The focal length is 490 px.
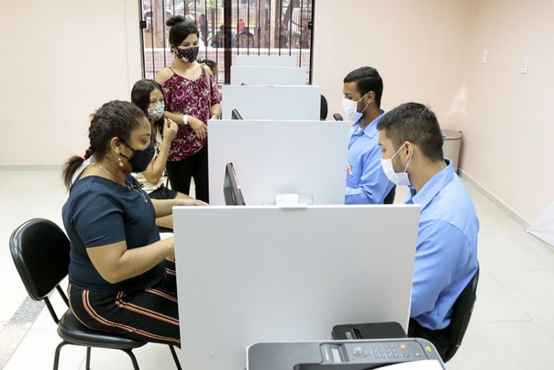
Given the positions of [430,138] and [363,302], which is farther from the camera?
[430,138]

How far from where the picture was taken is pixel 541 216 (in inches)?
132

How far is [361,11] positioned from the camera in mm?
4523

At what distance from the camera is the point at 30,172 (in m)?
4.62

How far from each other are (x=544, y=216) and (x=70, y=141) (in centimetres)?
406

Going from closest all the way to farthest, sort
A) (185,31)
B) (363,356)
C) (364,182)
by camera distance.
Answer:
(363,356) < (364,182) < (185,31)

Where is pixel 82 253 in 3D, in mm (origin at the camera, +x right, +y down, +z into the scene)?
(-591, 208, 1484)

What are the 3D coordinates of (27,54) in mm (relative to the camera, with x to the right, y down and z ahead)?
(-2250, -1177, 4395)

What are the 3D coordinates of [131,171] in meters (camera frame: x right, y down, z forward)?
(-0.47, -0.04, 1.59)

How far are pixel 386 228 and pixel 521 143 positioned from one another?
119 inches

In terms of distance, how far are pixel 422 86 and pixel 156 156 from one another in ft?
10.5

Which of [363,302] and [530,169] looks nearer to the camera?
[363,302]

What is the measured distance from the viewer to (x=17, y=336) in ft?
7.41

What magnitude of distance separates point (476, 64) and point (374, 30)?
0.98 meters

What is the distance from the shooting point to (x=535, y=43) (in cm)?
347

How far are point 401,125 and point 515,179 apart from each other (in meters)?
2.62

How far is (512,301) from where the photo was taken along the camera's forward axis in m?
2.64

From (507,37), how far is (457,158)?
1.20m

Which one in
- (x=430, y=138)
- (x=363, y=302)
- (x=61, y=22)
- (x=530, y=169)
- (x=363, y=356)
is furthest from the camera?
(x=61, y=22)

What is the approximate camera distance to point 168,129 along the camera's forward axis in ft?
7.61

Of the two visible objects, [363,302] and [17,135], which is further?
[17,135]

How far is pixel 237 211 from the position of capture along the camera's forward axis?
1.06 m

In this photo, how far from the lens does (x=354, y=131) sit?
242 centimetres
